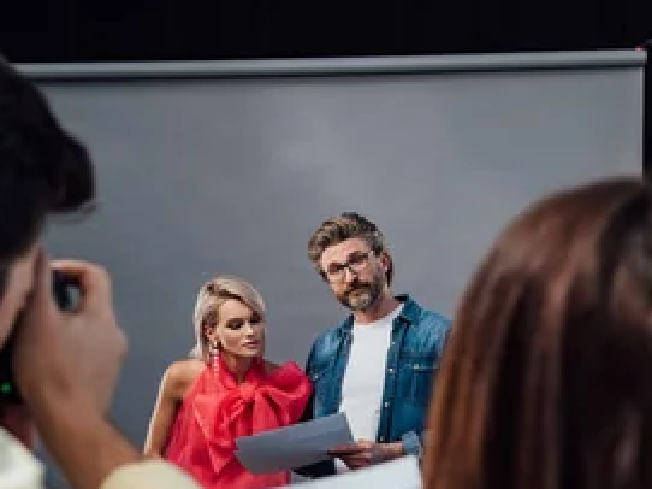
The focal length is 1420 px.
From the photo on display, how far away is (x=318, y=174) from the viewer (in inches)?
180

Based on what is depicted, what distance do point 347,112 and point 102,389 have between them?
3.77 meters

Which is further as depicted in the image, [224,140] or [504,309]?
[224,140]

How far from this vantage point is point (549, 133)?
4.49 meters

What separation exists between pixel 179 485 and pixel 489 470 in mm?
216

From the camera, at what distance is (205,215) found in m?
4.56

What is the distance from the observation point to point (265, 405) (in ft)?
13.6

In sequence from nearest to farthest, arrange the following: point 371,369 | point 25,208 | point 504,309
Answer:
point 504,309, point 25,208, point 371,369

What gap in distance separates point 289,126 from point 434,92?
474 mm

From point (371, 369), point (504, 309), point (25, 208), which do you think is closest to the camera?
point (504, 309)

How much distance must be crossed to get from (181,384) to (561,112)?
1.46m

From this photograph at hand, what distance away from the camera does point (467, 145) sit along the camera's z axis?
4.52m

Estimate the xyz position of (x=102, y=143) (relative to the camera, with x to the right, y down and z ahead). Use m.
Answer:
(-0.70, -0.31, 4.54)

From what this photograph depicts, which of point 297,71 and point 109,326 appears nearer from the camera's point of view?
point 109,326

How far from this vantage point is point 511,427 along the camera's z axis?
2.15 feet

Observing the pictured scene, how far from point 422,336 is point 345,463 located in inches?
16.6

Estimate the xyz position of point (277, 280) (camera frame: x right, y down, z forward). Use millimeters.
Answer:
(-153, 116, 4572)

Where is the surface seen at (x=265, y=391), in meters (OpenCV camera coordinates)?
(-0.18, 0.43, 4.18)

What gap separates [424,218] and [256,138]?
1.95ft

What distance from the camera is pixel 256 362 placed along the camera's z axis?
4.26 m

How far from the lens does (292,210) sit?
4.60 meters

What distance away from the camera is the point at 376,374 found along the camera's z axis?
13.4ft
